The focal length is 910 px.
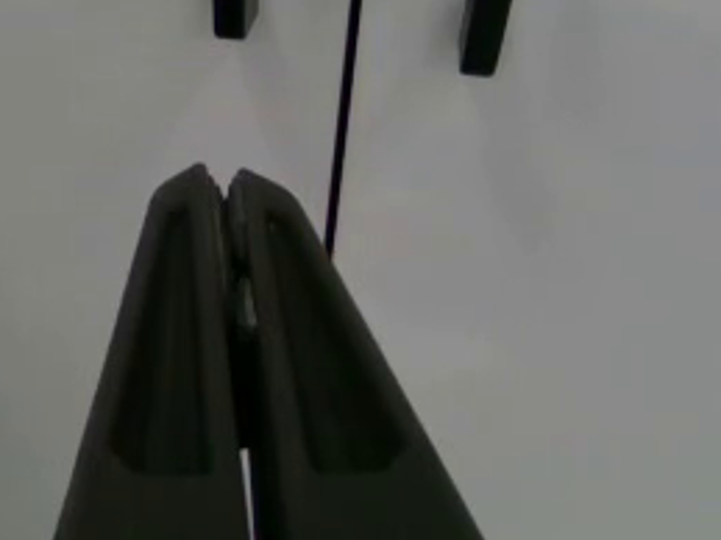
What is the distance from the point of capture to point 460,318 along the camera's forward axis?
367 mm

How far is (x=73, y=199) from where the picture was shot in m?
0.354

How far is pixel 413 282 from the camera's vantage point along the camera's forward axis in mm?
357

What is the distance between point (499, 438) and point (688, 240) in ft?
0.411

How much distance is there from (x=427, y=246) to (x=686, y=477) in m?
0.155

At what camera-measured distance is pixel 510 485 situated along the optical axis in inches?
16.90

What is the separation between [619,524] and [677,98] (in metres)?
0.218

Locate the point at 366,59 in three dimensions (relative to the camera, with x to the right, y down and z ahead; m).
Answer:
(0.001, -0.067, 0.295)

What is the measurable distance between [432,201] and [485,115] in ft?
0.131

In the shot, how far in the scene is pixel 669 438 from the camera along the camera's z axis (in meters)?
0.394

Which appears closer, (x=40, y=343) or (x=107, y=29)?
(x=107, y=29)

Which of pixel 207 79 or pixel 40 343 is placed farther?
pixel 40 343

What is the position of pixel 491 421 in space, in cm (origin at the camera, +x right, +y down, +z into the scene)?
(5.2, 6.4, 40.3)

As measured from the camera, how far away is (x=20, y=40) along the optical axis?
30.6 cm

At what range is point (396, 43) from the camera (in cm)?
29.0

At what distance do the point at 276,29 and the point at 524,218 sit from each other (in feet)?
0.357

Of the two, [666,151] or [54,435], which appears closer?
[666,151]

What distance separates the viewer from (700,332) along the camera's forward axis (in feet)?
1.164

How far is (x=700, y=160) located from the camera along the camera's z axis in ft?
1.007

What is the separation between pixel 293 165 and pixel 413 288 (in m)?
0.070

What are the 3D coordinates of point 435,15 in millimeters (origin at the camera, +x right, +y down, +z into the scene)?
(22, -77, 282)
